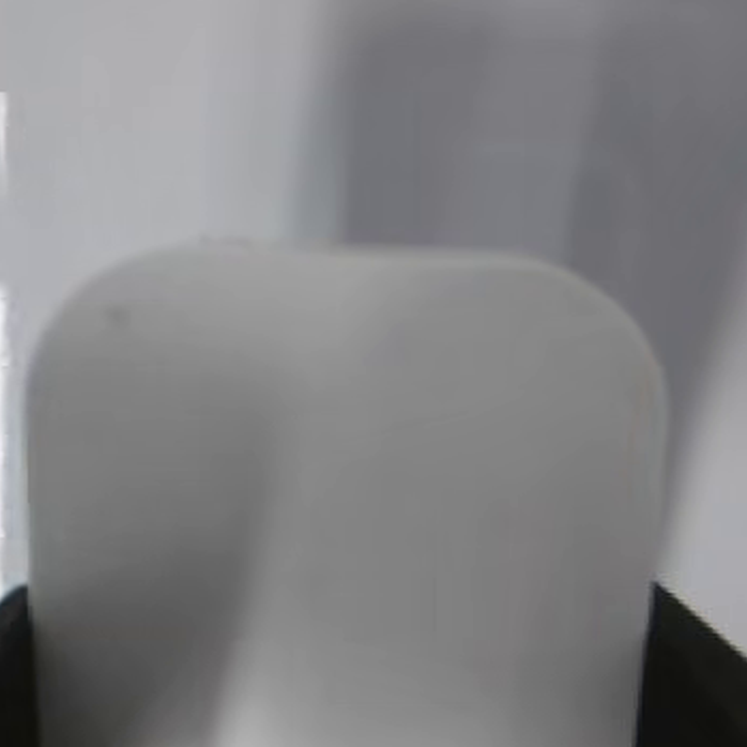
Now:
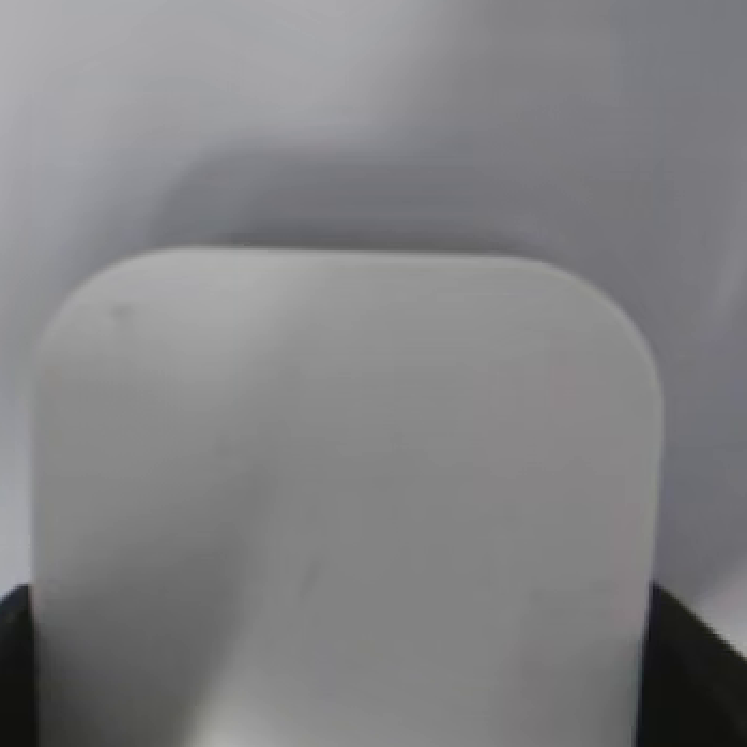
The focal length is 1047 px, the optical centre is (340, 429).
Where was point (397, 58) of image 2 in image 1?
out of view
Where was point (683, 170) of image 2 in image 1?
out of view
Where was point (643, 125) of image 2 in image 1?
out of view
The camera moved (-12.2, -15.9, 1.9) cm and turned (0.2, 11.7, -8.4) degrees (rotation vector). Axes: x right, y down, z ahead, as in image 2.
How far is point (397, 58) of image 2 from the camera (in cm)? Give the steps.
Same point in image 1: out of view, so can't triangulate
Depth ≈ 12.6 cm
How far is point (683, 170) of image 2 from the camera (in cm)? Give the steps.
Same point in image 1: out of view, so can't triangulate
Depth ≈ 13.0 cm
